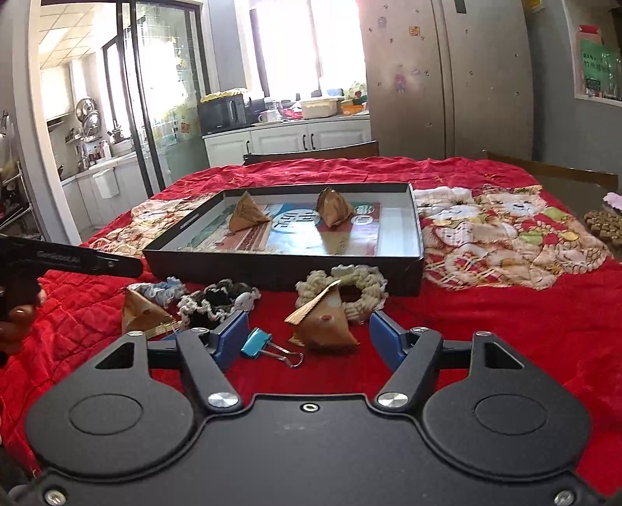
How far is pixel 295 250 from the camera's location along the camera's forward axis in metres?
0.34

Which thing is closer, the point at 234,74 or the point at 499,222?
the point at 499,222

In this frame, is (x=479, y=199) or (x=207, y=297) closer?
(x=207, y=297)

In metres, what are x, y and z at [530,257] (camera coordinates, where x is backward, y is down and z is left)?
(-0.266, 0.015, -0.259)

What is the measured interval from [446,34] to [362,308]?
4.865ft

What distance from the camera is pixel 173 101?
1949 millimetres

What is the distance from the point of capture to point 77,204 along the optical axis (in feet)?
9.11

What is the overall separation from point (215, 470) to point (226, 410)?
0.02 m

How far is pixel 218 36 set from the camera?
2017 millimetres

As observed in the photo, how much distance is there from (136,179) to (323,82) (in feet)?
6.11

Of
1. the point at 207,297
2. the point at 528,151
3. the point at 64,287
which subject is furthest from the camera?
the point at 528,151

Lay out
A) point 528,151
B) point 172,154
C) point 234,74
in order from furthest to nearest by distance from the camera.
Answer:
point 234,74 > point 172,154 > point 528,151

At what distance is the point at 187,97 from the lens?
207.4 cm

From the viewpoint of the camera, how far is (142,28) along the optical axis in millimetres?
1464

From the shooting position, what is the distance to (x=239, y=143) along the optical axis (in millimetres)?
2074

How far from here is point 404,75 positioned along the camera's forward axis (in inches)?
47.62

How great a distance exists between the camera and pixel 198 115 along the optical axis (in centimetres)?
212.2

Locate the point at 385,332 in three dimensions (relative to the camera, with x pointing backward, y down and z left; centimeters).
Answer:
(-10.6, 3.4, -3.0)

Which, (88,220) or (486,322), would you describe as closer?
(486,322)

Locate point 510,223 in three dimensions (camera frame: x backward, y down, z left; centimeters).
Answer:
(-33.8, -3.0, -28.5)

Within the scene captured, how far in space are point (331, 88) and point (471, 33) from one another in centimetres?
122.1

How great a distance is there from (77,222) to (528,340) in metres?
4.06

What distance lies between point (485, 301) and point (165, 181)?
7.259ft
